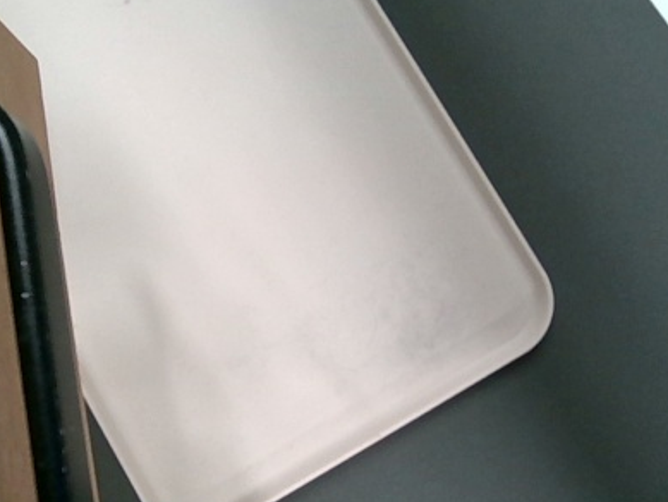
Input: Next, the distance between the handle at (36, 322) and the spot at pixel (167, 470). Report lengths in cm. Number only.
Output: 29.0
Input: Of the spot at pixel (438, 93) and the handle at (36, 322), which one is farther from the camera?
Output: spot at pixel (438, 93)
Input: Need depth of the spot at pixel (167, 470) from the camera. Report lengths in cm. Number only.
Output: 38.6
